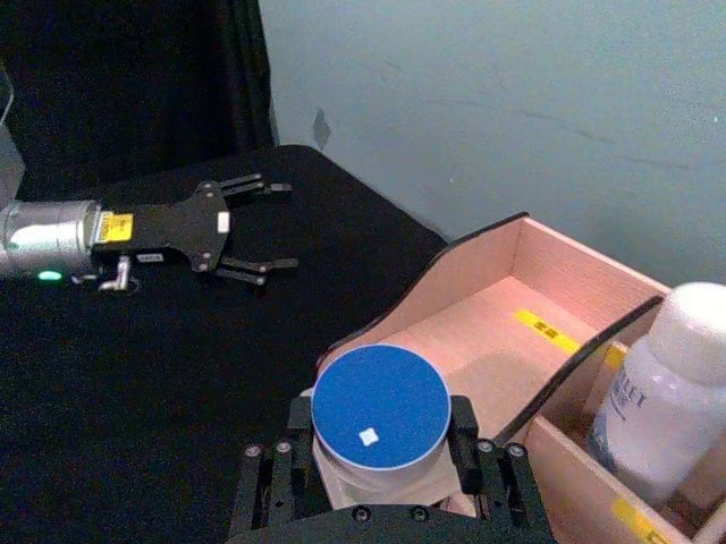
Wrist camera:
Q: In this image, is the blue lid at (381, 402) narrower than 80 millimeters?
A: Yes.
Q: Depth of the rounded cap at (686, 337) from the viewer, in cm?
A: ~16.8 centimeters.
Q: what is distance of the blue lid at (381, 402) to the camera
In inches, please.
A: ~5.9 inches.
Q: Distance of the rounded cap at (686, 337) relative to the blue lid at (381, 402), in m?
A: ~0.120 meters.
